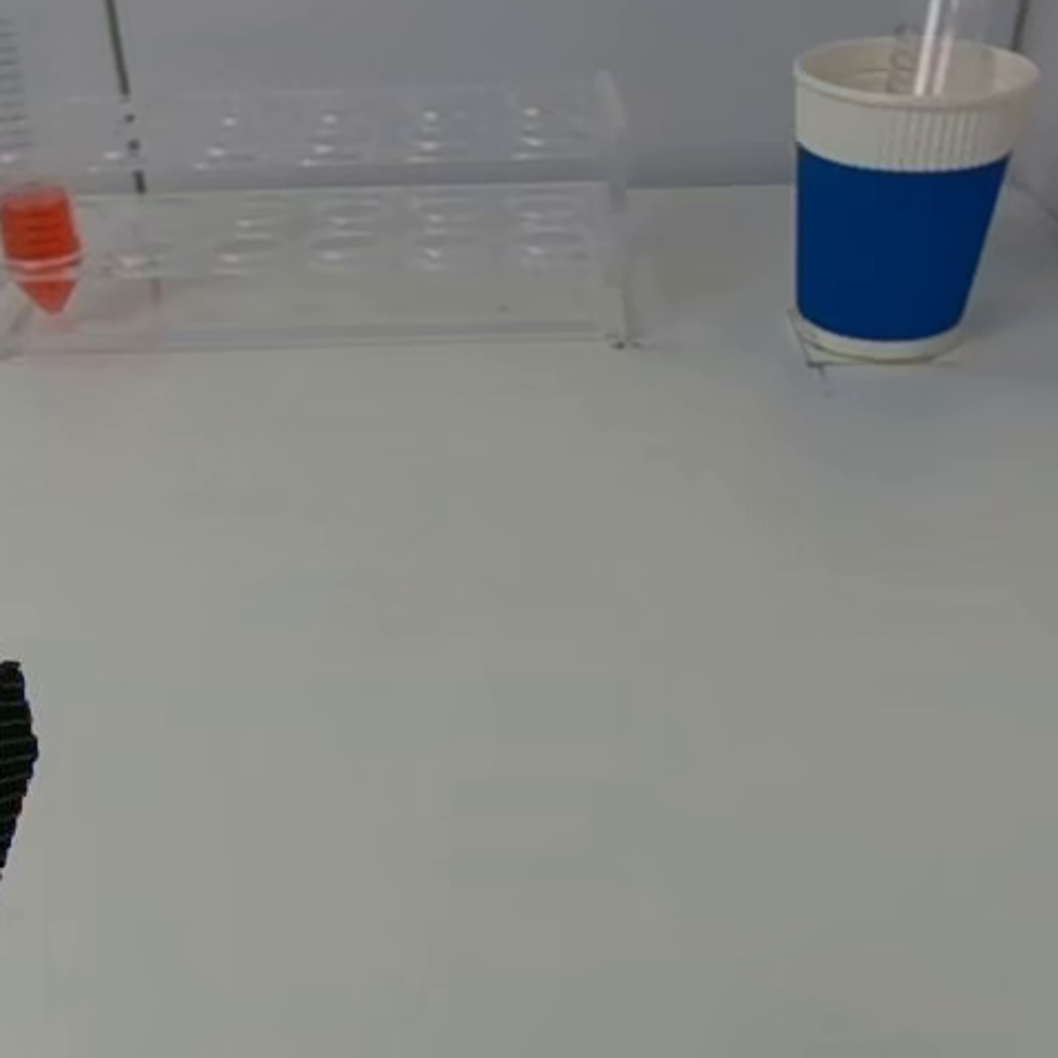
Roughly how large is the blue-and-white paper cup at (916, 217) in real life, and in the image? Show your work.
Real span ~ 8.6 cm
Edge pixels: (916, 96), (916, 357)
Span in pixels = 357 - 96 = 261 px
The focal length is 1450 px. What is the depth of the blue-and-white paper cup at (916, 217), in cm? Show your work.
Distance from the camera = focal length * real span / span in pixels = 1450 * 8.6 / 261 = 47.8 cm
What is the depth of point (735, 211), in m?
0.627
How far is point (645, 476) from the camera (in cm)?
44.2
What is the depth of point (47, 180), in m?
0.512
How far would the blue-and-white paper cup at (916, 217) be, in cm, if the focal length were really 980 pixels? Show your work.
Distance from the camera = focal length * real span / span in pixels = 980 * 8.6 / 261 = 32.3 cm
